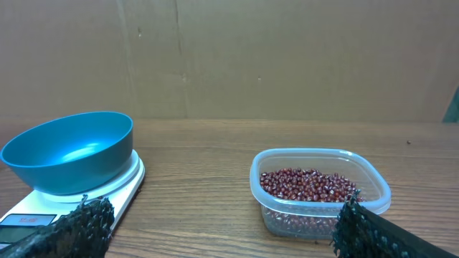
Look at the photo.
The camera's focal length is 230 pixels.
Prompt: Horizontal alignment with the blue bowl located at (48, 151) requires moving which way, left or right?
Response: Left

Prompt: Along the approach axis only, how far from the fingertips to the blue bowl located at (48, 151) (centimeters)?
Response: ~25.2 centimeters

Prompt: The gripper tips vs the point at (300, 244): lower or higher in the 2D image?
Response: Higher

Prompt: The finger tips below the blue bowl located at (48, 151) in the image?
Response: Yes

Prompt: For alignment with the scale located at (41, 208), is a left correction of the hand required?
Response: Yes

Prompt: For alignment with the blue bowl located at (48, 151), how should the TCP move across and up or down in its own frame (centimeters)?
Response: 29.4 centimeters left, 12.0 centimeters down

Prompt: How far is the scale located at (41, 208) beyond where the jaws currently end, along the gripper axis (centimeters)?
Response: ~17.0 centimeters

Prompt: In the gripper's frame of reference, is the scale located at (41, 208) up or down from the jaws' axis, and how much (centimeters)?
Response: 16.2 centimeters down

